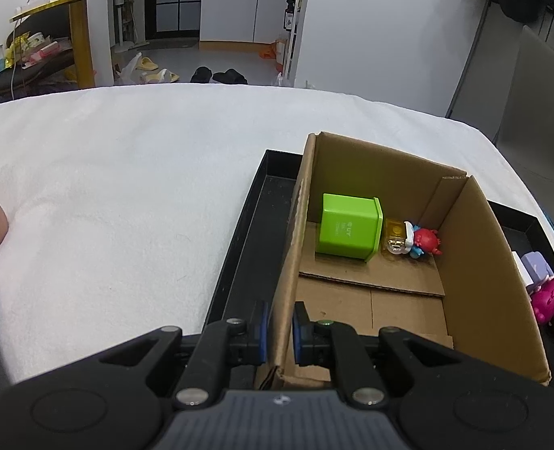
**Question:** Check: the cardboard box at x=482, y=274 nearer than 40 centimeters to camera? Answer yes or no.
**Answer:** yes

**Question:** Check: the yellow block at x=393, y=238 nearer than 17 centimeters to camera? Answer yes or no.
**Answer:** no

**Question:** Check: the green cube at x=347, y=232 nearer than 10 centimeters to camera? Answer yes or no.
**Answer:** no

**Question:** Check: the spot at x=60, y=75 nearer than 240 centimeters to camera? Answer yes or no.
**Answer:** yes

